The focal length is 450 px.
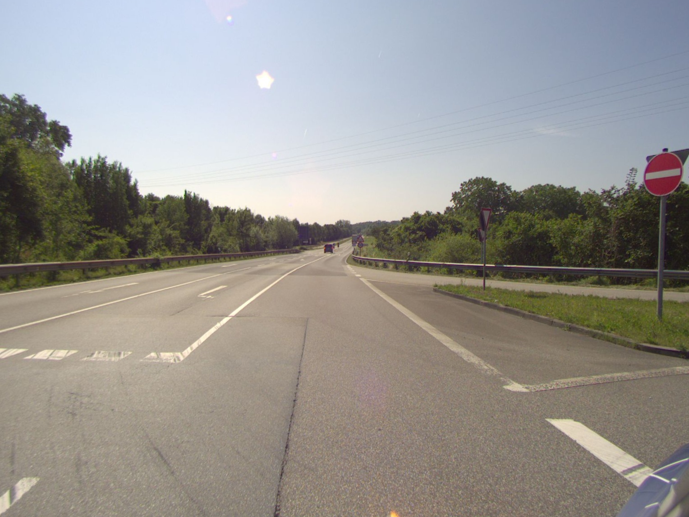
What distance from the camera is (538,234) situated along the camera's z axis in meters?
29.8

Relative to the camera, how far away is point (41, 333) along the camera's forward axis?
6912 mm

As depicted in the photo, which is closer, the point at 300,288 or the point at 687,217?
the point at 300,288

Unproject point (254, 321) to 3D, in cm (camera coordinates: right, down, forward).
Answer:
(-179, 120, 870)

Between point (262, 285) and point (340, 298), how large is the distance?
4.97m

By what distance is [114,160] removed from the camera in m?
49.8

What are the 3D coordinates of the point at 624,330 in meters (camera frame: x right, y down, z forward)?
(4.55, 1.14, 7.80)

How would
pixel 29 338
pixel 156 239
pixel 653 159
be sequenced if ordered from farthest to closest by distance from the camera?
pixel 156 239
pixel 653 159
pixel 29 338

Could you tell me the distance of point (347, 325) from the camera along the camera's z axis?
8.45 meters

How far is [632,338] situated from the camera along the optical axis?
7415 millimetres

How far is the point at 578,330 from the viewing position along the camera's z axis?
8.55 meters

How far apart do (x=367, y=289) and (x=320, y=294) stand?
244 cm

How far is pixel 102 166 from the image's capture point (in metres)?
46.4

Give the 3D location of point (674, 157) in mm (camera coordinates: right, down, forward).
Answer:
(5700, -1692, 8323)

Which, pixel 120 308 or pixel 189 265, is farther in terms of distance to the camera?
pixel 189 265

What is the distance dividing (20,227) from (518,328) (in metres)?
19.7

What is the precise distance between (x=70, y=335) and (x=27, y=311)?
3317mm

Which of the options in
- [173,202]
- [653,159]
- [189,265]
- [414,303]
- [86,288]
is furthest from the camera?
[173,202]

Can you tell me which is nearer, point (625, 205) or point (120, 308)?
point (120, 308)

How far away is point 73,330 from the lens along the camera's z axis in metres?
7.18

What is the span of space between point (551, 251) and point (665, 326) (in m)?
24.0

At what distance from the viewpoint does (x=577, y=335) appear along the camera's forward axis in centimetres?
805

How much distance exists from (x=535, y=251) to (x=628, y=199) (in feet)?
23.7
